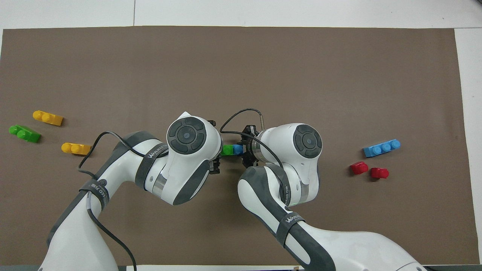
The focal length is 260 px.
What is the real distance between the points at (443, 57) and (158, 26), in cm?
98.9
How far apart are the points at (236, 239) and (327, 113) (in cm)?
51.0
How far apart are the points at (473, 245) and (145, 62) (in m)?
1.221
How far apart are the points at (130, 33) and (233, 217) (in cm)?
71.5
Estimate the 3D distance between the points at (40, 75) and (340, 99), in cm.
102.7
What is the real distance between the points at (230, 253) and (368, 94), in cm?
69.2
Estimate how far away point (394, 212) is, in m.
0.828
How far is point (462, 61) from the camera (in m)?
0.884
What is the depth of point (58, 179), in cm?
84.0
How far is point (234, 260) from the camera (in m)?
0.813
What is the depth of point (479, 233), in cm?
81.6
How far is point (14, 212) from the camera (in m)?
0.826
